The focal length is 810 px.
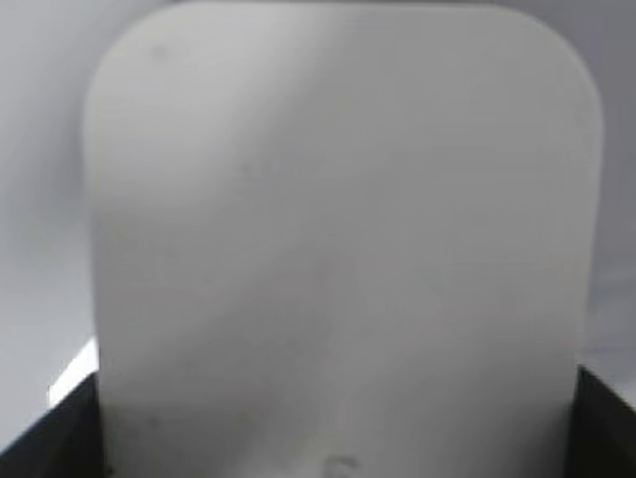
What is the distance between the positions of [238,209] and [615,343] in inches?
3.29

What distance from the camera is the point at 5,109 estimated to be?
0.468 feet

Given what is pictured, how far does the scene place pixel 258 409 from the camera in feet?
0.344

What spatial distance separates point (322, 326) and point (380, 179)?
0.020 metres

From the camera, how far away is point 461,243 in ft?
0.331

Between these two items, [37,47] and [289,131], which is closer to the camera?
[289,131]

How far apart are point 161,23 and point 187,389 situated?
4.5 centimetres

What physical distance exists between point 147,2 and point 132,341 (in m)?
0.059

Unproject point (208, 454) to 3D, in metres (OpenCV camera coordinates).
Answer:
(-0.014, 0.028, 0.106)

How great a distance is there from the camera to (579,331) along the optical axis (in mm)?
104

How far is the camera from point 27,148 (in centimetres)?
14.5

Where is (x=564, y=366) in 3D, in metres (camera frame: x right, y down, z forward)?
(0.032, 0.017, 0.105)

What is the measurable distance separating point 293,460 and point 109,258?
3.5 cm

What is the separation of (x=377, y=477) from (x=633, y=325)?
0.065 meters

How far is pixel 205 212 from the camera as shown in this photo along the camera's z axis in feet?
0.327

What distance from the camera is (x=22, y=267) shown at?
0.154 meters

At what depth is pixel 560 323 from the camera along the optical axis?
0.340ft

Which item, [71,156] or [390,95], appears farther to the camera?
[71,156]

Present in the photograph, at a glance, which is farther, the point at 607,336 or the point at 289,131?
the point at 607,336

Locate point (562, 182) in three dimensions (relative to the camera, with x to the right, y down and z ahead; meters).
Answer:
(0.030, -0.007, 0.100)

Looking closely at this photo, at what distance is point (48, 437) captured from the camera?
0.313 ft
